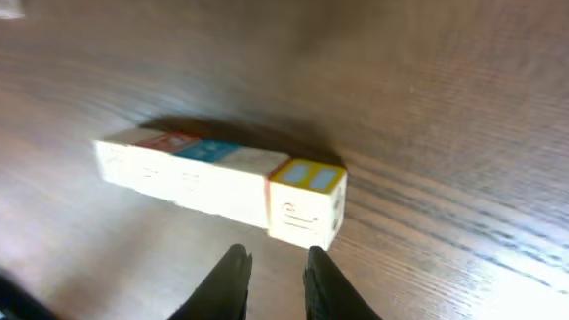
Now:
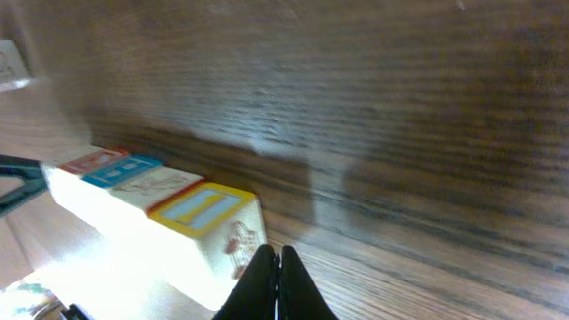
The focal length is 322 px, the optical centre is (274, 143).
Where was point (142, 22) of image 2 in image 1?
[207, 24]
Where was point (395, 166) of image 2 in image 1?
[364, 157]
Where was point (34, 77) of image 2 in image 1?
[29, 13]
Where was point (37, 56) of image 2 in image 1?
[49, 0]
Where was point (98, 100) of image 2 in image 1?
[124, 61]
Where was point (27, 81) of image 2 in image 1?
[19, 15]
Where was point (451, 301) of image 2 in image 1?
[373, 230]
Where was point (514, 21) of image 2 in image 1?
[432, 105]
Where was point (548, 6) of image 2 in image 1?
[445, 103]
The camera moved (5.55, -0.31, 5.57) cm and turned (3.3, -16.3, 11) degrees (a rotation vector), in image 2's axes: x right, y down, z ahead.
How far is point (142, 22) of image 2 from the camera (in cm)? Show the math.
Match in image 1: (207, 24)
Lens distortion: small
With the camera's turn undone = (207, 24) rotated by (-3.3, 16.3, -11) degrees = (281, 53)
Parallax in x = 281 - 142 = 139 px
Pixels from centre = 281 - 274 = 7 px
Depth = (focal length * move right - pixels from centre * move ahead) / parallax = (322 * 5.55 - 7 * 5.57) / 139 = (1787.1 - 38.99) / 139 = 1748.11 / 139 = 12.6 cm
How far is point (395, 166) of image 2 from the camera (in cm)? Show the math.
Match in image 1: (364, 157)
Lens distortion: small
With the camera's turn undone = (364, 157) rotated by (-3.3, 16.3, -11) degrees = (478, 149)
Parallax in x = 478 - 395 = 83 px
Pixels from centre = 478 - 274 = 204 px
Depth = (focal length * move right - pixels from centre * move ahead) / parallax = (322 * 5.55 - 204 * 5.57) / 83 = (1787.1 - 1136.28) / 83 = 650.82 / 83 = 7.8 cm
